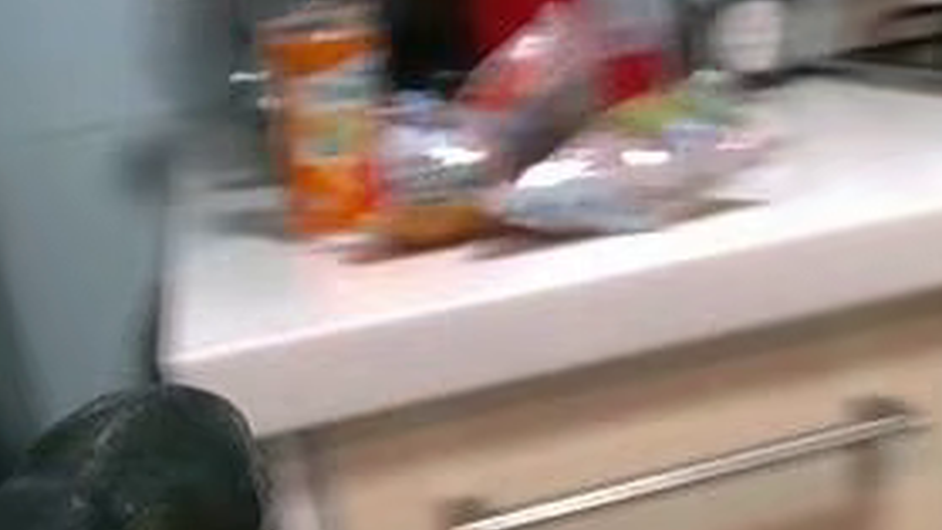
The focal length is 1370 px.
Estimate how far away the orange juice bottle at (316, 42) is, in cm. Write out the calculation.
Physical span ~ 6.0 cm
Edges: (262, 54), (381, 28)
Span in the image = sqrt((381 - 262)**2 + (54 - 28)**2) = 122 px
Distance = focal length * physical span / span in the image = 1370 * 6.0 / 122 = 67.4 cm
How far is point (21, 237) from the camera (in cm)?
100.0
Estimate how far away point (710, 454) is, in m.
0.563
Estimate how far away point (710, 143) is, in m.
0.583
